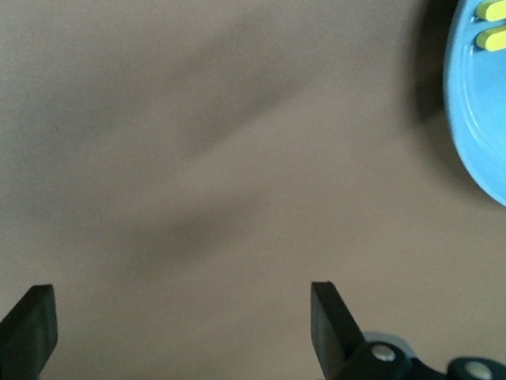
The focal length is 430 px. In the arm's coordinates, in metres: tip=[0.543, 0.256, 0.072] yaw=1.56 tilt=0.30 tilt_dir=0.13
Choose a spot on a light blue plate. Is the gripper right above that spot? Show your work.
Light blue plate: pixel (505, 95)
Where the gripper would land: (184, 185)
Offset right in the image ≈ 0.167 m
Offset up in the image ≈ 0.047 m
Image right, in the arm's axes = (cos(yaw), sin(yaw)) = (cos(1.56), sin(1.56)) = (0.011, 1.000)
Image up, in the arm's axes = (-sin(yaw), cos(yaw)) = (-1.000, 0.011)
Move = offset right × image right + offset up × image up = 0.167 × (0.011, 1.000) + 0.047 × (-1.000, 0.011) = (-0.045, 0.168) m
Target = tip + move = (0.543, 0.256) + (-0.045, 0.168) = (0.498, 0.424) m
Length of the move = √((-0.045)² + 0.168²) = 0.174 m
Lined up (within 0.02 m)? 0.174 ≥ 0.02, so no
